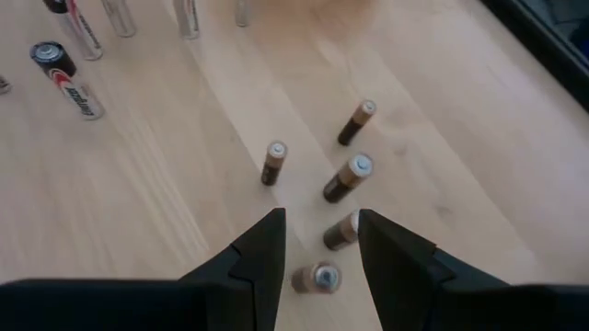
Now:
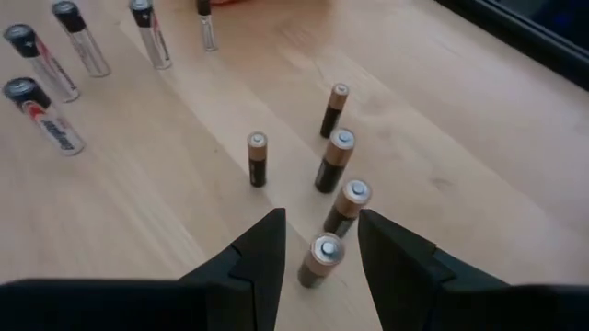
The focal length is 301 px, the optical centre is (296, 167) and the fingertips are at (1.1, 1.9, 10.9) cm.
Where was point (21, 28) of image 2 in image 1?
out of view
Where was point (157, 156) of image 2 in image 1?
[174, 135]
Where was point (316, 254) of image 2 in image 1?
[315, 280]
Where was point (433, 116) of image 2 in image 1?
[453, 140]
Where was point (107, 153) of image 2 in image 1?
[124, 124]
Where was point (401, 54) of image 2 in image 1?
[435, 65]
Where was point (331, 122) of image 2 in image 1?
[351, 133]
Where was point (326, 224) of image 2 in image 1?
[326, 237]
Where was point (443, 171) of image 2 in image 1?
[449, 199]
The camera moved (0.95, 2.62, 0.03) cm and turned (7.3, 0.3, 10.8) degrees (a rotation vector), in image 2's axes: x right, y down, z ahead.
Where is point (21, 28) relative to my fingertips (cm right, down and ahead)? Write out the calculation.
In image 1: out of view, so can't triangulate
Depth: about 16.8 cm
Right of the camera: about -15.5 cm
Down from the camera: about -7.8 cm
Offset = (right, down, depth) - fingertips = (-15.5, -7.8, 16.8) - (1.1, 1.9, 10.9) = (-16.6, -9.7, 5.9) cm
Between the fingers? no
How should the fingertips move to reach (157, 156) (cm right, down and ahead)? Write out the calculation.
In image 1: (174, 135)
Lens distortion: small
Without the rotation = (174, 135) rotated by (-7.3, -0.3, -10.8) degrees = (172, 197)
Shift in y = 197 - 156 = 41 px
Pixels from centre = 197 - 167 = 30 px
Depth = (focal length * move down - pixels from centre * move ahead) / shift = (301 * 2.62 - 30 * 0.03) / 41 = (788.62 - 0.9) / 41 = 787.72 / 41 = 19.2 cm
Right of the camera = (x - centre x) * depth / focal length = (157 - 296) * 19.2 / 301 = -8.9 cm
Down from the camera = (y - centre y) * depth / focal length = (156 - 167) * 19.2 / 301 = -0.7 cm
Offset = (right, down, depth) - fingertips = (-8.9, -0.7, 19.2) - (1.1, 1.9, 10.9) = (-10.0, -2.6, 8.3) cm
Between the fingers? no
